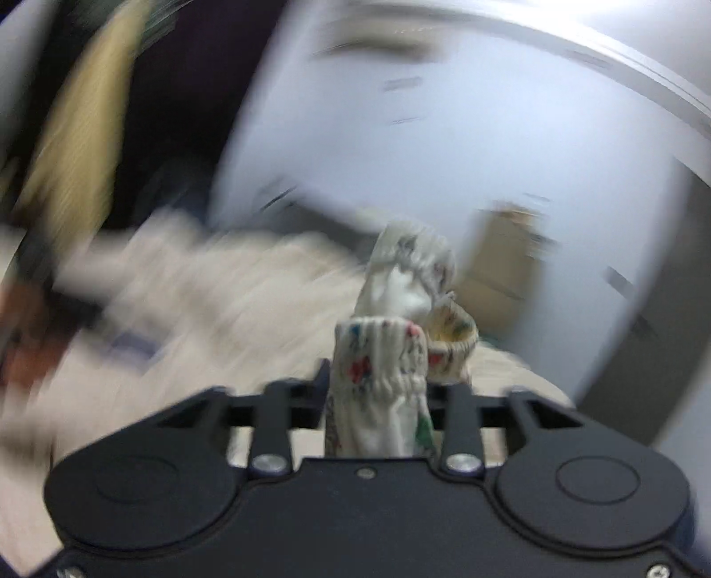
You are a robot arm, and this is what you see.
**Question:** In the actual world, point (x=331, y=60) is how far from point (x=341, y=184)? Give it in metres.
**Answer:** That's roughly 1.238 m.

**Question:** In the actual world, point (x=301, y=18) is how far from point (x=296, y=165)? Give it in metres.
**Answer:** That's roughly 1.309 m.

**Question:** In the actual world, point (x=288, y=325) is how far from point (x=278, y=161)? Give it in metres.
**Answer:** That's roughly 2.347 m.

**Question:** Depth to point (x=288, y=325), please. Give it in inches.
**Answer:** Estimated at 29.0 in.

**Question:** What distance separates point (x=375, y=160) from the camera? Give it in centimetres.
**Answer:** Its depth is about 232.9 cm.

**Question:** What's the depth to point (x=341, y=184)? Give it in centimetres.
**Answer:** About 246.0 cm.

